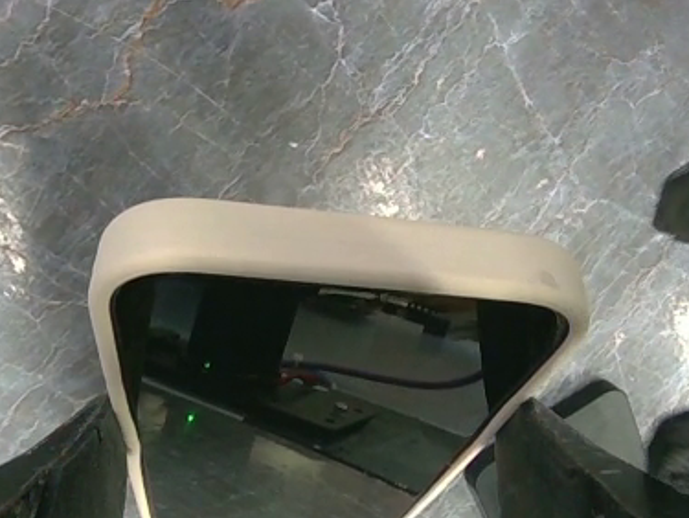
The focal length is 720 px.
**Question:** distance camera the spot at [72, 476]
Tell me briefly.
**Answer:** Roughly 10.1 cm.

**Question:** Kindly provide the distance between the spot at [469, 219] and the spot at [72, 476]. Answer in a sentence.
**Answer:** I get 17.0 cm.

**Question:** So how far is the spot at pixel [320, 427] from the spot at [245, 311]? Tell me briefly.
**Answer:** About 4.0 cm apart.

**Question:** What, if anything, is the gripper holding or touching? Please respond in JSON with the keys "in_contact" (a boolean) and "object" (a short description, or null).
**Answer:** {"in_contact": true, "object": "glossy black-faced object with a beige rim"}

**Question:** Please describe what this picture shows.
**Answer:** A glossy, dark-faced object with a pale beige rim appears between two dark gripper fingers above a grey, marble-patterned surface, with other dark objects partly visible at the right.

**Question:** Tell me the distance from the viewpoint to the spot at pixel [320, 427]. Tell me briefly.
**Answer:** Maybe 13.5 cm.

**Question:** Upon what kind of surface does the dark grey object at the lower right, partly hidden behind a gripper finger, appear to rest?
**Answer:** A grey marble-patterned surface

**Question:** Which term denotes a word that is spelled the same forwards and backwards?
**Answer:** A palindrome

